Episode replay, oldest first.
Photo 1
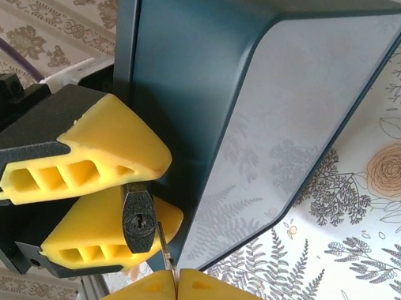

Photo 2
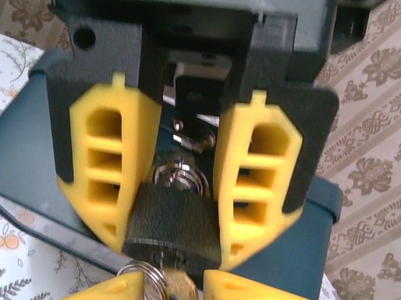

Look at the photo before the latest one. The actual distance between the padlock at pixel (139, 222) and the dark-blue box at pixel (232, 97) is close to 2 in.
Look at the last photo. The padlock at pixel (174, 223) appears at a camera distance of 4 in.
